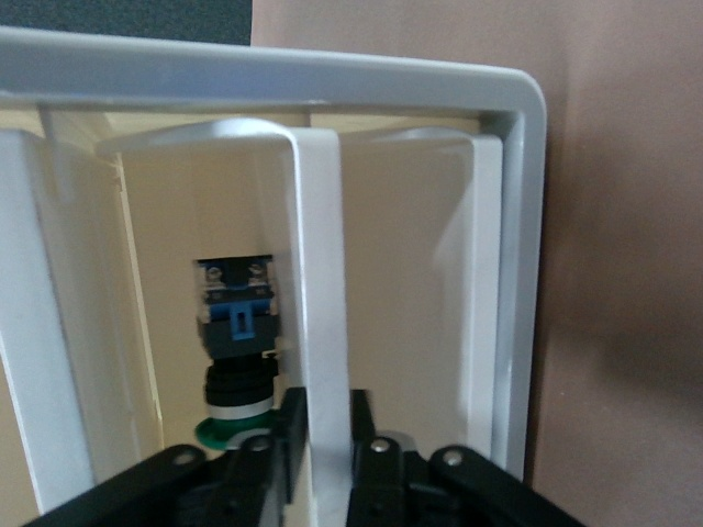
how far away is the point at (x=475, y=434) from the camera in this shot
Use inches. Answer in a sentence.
The z-distance from the camera to the point at (x=475, y=434) is 6.5 inches.
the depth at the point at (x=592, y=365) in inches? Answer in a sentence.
Relative to the camera, the point at (x=592, y=365) sits at a depth of 5.8 inches.
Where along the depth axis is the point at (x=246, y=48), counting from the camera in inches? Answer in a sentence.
The point at (x=246, y=48) has a depth from the camera of 3.9 inches.
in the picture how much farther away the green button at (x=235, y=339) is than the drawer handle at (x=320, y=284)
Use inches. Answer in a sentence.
How much farther the green button at (x=235, y=339) is than the drawer handle at (x=320, y=284) from the camera: 2.4 inches.
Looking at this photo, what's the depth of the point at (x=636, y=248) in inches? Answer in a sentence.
The image puts the point at (x=636, y=248) at a depth of 5.1 inches.
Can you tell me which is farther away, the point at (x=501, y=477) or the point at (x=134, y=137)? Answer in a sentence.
For the point at (x=501, y=477) versus the point at (x=134, y=137), the deeper object is the point at (x=134, y=137).
